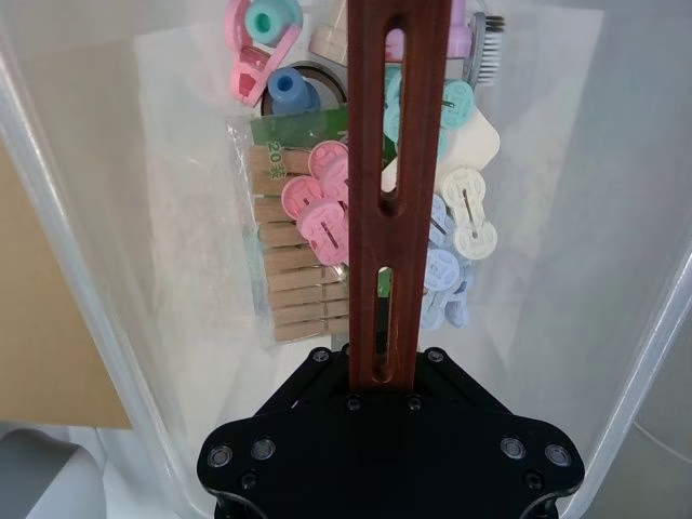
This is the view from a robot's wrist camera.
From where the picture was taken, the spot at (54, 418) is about 45 cm away.
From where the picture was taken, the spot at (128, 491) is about 56 cm away.
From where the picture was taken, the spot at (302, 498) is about 10 cm away.
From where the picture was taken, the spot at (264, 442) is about 11 cm away.
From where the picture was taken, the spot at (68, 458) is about 49 cm away.
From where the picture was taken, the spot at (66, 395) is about 43 cm away.
